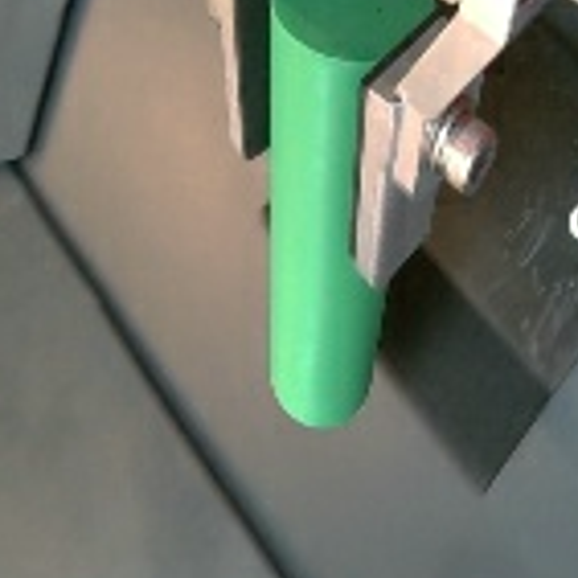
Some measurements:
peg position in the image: <329, 211>
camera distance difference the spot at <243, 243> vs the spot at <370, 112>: 206 millimetres
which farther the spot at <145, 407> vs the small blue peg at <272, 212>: Can't see any small blue peg
